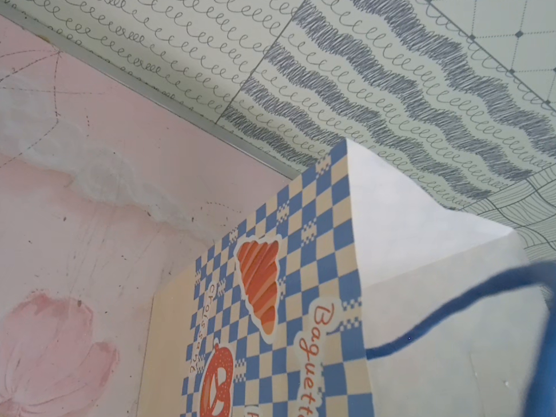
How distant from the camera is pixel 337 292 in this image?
180 millimetres

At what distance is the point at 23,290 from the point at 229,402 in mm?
232

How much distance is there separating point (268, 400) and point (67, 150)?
349 mm

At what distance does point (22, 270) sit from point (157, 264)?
0.138 meters

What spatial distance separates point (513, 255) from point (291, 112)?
34.8 centimetres

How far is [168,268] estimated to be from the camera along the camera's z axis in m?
0.421

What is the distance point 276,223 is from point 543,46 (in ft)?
1.333

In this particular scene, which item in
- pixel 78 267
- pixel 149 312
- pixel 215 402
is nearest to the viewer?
pixel 215 402

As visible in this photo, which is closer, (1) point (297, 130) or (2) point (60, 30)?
(2) point (60, 30)

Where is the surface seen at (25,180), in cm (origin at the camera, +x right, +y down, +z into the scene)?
(-26.2, -2.8, 36.1)

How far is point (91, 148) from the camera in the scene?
423 millimetres

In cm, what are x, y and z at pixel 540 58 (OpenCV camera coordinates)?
(27.9, -15.2, 49.4)

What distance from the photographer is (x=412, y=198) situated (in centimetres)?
23.5

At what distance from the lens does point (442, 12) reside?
0.457m

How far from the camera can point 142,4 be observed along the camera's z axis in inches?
17.81

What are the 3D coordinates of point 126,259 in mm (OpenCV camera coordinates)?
(-166, 52, 394)

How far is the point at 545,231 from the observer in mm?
729

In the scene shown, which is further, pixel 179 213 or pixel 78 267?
pixel 179 213

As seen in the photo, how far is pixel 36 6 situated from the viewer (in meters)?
0.456

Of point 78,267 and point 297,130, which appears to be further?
point 297,130

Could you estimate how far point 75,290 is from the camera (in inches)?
13.67

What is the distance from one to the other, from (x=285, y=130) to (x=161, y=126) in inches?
7.29

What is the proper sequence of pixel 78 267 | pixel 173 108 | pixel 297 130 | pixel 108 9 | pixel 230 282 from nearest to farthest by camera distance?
pixel 230 282
pixel 78 267
pixel 108 9
pixel 173 108
pixel 297 130
